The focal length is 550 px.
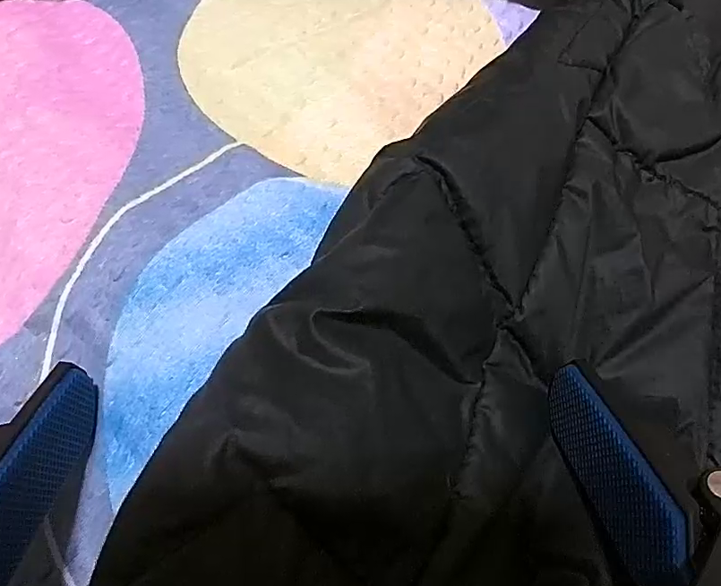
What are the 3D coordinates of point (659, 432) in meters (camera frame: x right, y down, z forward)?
(0.050, 0.025, 0.081)

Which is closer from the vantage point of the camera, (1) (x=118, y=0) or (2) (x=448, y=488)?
(2) (x=448, y=488)

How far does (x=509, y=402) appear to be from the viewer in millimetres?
99

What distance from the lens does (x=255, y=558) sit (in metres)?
0.079

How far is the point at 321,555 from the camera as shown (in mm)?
83

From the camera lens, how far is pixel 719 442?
0.095 m

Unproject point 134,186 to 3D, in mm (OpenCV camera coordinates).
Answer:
(-53, -24, 120)

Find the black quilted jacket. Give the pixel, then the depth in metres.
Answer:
(682, 219), 0.116 metres

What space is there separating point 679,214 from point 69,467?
0.465ft

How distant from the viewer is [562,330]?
0.101 metres

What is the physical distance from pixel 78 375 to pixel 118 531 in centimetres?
3.2

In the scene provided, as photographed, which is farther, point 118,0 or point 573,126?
point 118,0

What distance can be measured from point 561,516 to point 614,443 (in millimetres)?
20

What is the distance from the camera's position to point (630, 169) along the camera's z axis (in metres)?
0.119

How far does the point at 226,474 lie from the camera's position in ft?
0.274

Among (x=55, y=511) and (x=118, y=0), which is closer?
(x=55, y=511)

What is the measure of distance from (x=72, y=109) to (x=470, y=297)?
113mm

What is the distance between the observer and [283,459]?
84 mm
